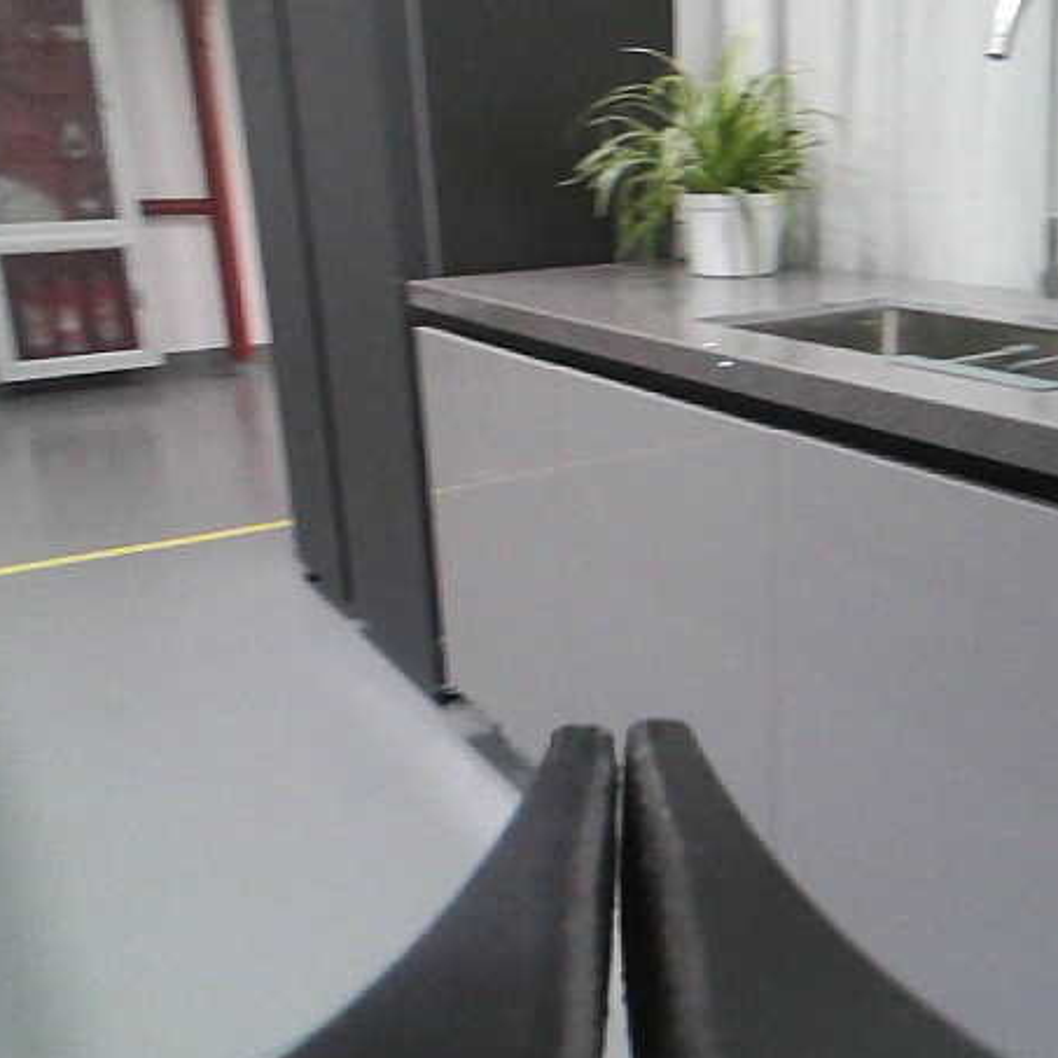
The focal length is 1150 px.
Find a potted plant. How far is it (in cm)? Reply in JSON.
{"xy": [706, 152], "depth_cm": 186.5}
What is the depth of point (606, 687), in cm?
160.7
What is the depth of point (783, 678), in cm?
125.0
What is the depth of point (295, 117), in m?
2.247
